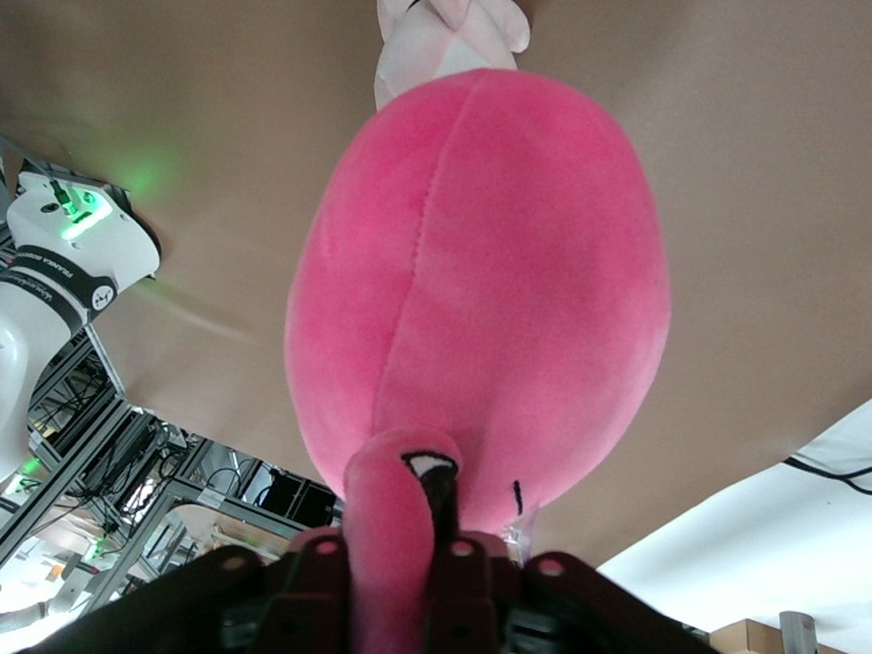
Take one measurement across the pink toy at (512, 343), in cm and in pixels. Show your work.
Real size ~ 12.5 cm
Endpoints: (293, 398), (667, 306)
Size in the image = sqrt((667 - 293)**2 + (398 - 306)**2) = 385 px
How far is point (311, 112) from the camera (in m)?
0.560
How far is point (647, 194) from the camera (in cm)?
17.5
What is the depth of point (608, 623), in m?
0.094
